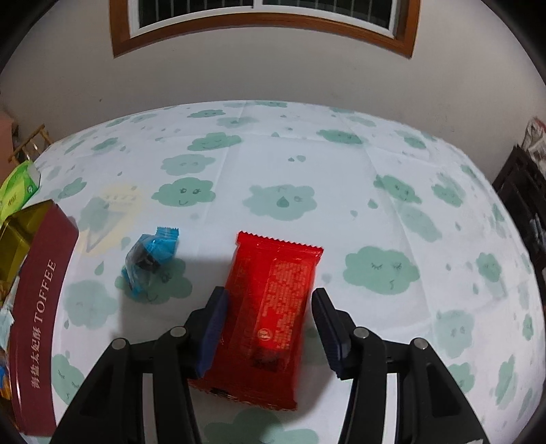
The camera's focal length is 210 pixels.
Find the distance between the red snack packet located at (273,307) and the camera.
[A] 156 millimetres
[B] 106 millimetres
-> B
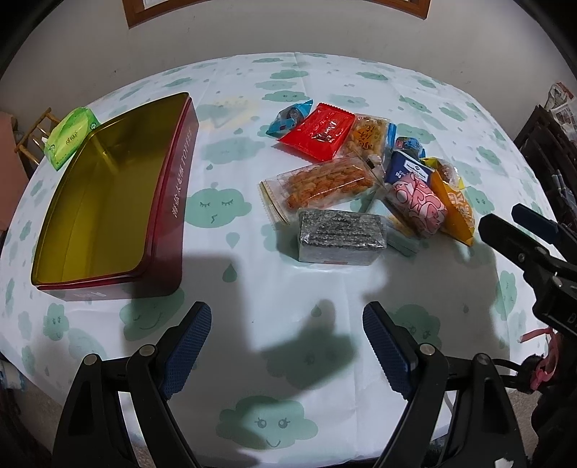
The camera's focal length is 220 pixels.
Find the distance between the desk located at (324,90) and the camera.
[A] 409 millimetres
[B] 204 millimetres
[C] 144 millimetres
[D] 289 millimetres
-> D
